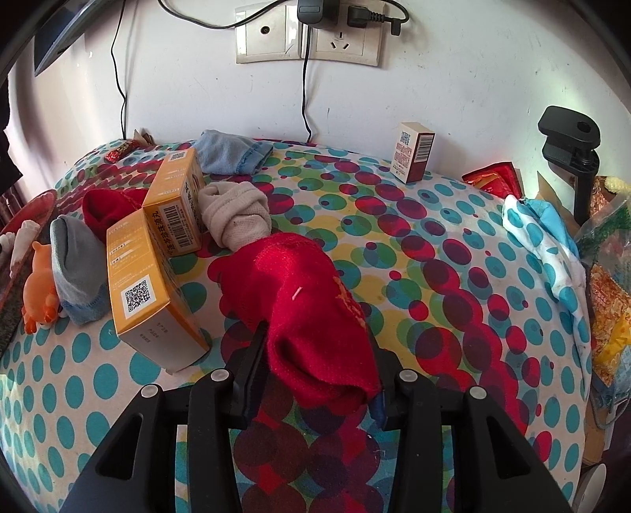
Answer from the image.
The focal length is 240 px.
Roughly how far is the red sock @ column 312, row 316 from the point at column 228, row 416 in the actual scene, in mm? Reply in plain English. They're about 42 mm apart.
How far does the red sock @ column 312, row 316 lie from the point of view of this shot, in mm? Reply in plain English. The depth is 72 mm.
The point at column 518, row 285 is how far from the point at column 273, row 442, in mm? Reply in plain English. Roughly 217 mm.
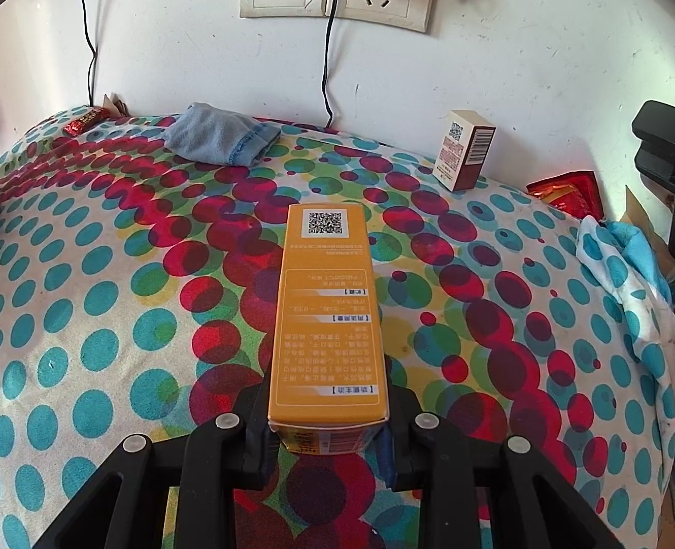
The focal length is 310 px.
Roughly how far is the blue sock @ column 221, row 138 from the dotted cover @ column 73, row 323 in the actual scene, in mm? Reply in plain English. They're about 171 mm apart.
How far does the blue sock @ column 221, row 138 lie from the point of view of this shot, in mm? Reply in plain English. The depth is 217 mm.
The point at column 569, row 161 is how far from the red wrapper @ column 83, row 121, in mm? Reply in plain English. Roughly 578 mm.
